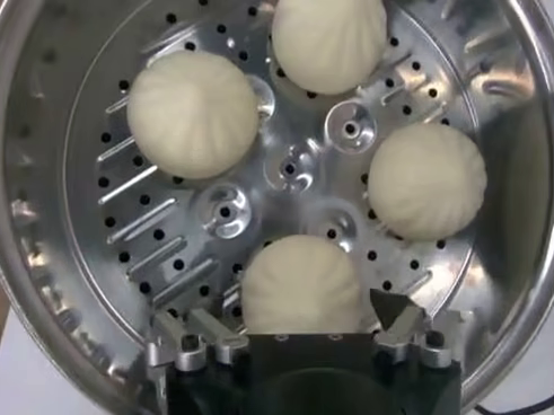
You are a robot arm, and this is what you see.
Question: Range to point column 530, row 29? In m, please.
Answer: 0.206 m

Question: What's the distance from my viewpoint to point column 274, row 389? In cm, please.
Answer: 12.8 cm

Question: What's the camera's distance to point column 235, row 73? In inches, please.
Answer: 8.4 in

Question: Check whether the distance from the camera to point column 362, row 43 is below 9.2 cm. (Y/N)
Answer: N

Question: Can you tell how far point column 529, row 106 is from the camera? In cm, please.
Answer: 21.8 cm

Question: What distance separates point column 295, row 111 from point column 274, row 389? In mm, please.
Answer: 175 mm

